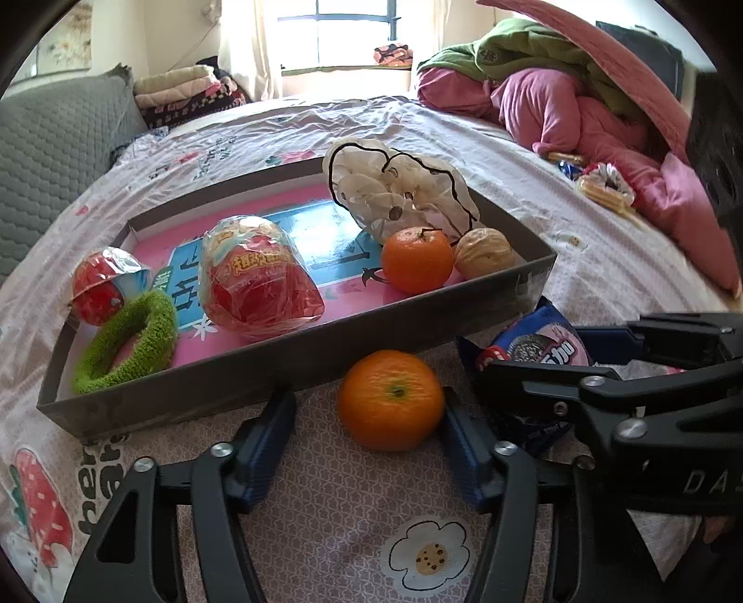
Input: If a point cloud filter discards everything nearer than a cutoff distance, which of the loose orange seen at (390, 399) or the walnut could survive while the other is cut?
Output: The walnut.
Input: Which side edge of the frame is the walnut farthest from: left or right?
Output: Left.
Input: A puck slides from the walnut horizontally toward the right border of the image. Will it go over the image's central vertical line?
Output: No.
